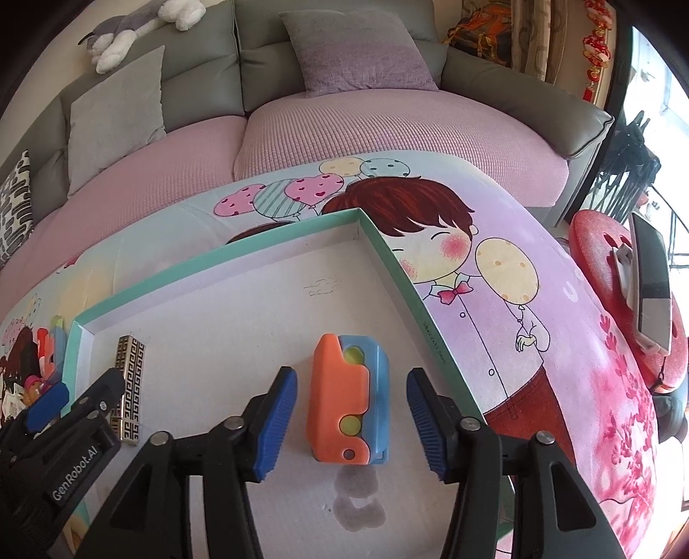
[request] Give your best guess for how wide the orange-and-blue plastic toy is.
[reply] approximately 1.6 inches
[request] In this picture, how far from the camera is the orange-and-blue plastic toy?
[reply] approximately 4.7 inches
